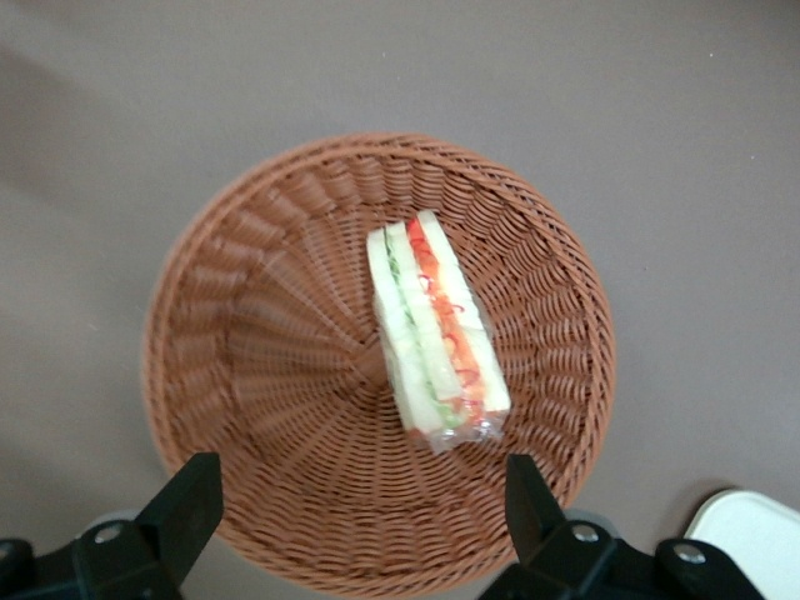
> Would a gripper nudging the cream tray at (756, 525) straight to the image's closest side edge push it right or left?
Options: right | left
right
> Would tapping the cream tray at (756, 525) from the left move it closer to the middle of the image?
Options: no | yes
no
